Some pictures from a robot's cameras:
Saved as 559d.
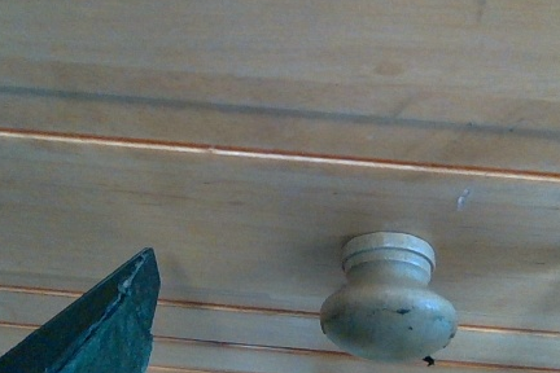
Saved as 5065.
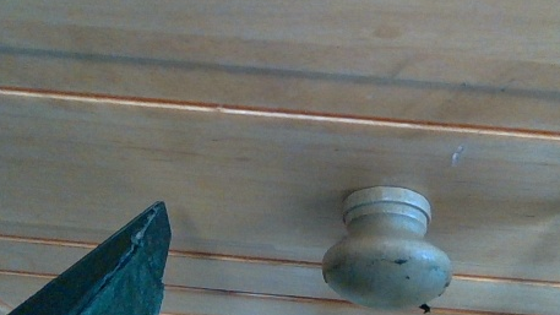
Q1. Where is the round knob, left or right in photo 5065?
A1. right

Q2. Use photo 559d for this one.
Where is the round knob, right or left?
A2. right

